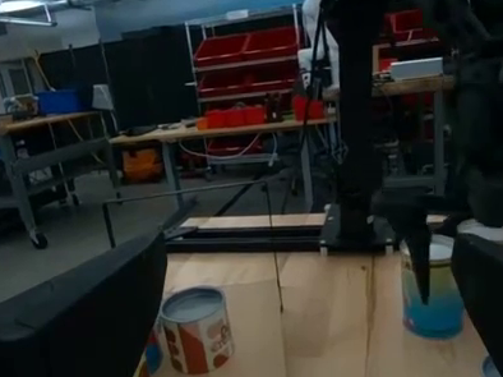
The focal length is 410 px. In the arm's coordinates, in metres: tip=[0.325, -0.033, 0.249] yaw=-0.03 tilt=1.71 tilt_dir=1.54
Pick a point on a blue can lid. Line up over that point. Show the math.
Blue can lid: pixel (193, 304)
Where the gripper would land: below the image
Gap right in the image ≈ -0.112 m
Gap up in the image ≈ 0.266 m
Image right, in the arm's axes = (cos(yaw), sin(yaw)) = (cos(-0.03), sin(-0.03)) = (1.000, -0.030)
Image up, in the arm's axes = (-sin(yaw), cos(yaw)) = (0.030, 1.000)
Move = gap right * image right + gap up * image up = -0.112 * (1.000, -0.030) + 0.266 * (0.030, 1.000) = (-0.104, 0.269) m
Goal = tip + move = (0.325, -0.033) + (-0.104, 0.269) = (0.221, 0.236) m
Length of the move = sqrt((-0.104)^2 + 0.269^2) = 0.288 m
Lined up to begin with (within 0.02 m)? 0.288 >= 0.02, so no
